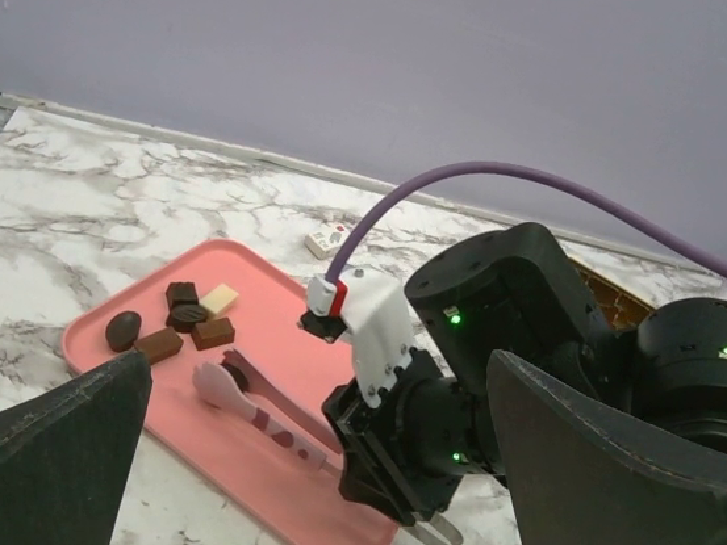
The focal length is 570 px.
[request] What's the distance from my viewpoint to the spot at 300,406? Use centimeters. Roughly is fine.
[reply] 47
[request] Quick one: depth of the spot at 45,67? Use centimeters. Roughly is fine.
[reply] 67
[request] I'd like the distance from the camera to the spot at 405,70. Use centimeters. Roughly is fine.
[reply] 72
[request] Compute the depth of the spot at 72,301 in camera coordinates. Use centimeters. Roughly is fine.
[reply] 48
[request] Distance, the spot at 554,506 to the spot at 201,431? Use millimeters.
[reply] 380
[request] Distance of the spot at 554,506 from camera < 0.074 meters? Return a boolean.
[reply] false
